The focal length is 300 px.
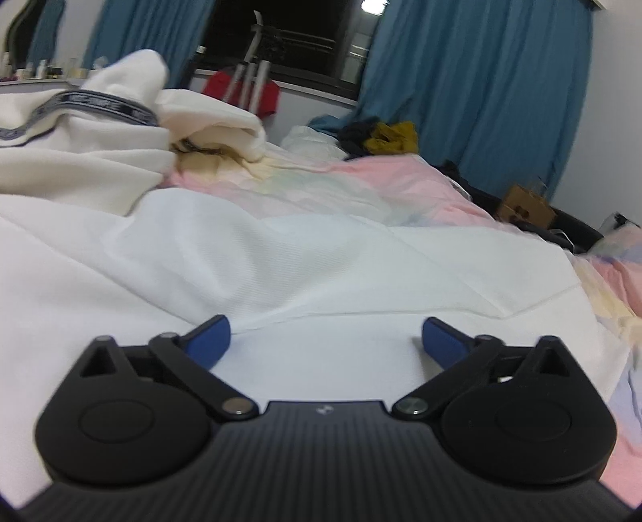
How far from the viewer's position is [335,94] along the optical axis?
154.6 centimetres

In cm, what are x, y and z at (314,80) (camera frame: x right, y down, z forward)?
(-7.6, -100.3, 153.5)

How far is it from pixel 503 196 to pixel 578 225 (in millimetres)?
503

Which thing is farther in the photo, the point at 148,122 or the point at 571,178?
the point at 571,178

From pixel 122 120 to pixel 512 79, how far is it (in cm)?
184.1

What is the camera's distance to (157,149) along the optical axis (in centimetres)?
19.9

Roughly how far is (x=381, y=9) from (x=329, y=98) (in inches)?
28.45

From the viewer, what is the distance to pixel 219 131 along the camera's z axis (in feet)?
1.31

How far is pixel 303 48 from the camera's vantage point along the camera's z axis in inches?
59.40

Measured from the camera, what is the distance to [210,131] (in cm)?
39.3

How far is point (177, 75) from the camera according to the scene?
4.362 ft

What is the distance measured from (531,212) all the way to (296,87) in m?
1.42

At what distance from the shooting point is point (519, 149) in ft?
4.60

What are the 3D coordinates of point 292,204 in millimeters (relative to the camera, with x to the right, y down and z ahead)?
(-37, -50, 308)

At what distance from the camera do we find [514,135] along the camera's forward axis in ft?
4.51

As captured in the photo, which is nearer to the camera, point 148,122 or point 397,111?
point 148,122

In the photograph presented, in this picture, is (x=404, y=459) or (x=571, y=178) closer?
(x=404, y=459)

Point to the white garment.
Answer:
[281,261]
